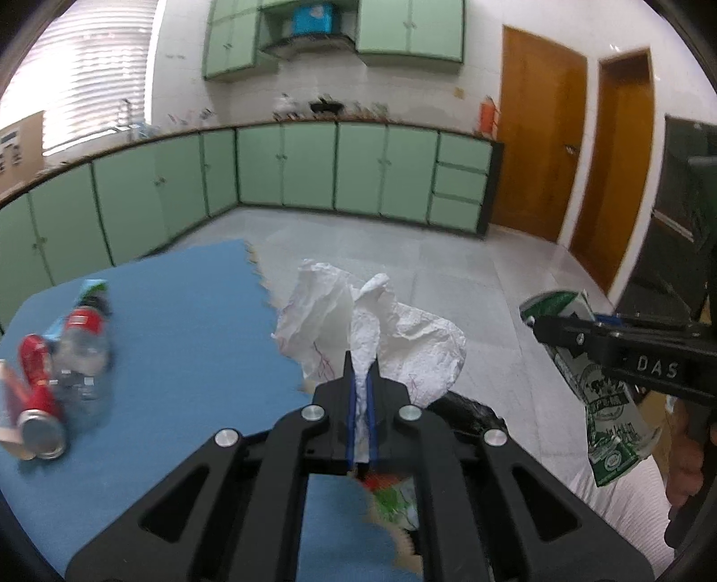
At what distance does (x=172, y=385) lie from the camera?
7.12 inches

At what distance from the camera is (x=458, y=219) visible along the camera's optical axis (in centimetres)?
188.1

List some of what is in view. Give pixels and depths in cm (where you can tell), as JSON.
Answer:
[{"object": "blue mat", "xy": [188, 313], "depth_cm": 25.7}, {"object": "red label", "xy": [84, 321]}, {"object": "crumpled white paper wad", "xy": [368, 330], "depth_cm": 12.3}, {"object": "red can", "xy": [39, 403]}]

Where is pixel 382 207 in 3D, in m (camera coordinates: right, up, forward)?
(0.155, 0.644, 1.986)

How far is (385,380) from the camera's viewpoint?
0.323 feet

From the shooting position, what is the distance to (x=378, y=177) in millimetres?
1870

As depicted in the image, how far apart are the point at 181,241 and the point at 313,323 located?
199.2 cm

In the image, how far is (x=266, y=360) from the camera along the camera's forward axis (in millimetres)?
215

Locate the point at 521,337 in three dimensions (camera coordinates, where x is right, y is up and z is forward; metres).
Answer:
(0.689, -0.190, 1.037)

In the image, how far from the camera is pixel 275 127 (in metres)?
1.81

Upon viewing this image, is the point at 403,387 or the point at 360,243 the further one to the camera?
the point at 360,243

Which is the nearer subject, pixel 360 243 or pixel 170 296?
pixel 170 296

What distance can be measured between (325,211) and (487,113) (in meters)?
1.50

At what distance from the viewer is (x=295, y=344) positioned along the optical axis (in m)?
0.13

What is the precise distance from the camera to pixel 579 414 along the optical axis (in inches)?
27.02

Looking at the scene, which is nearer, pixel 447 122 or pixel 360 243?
pixel 360 243

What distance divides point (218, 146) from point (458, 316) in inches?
83.09

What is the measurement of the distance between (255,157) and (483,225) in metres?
1.91
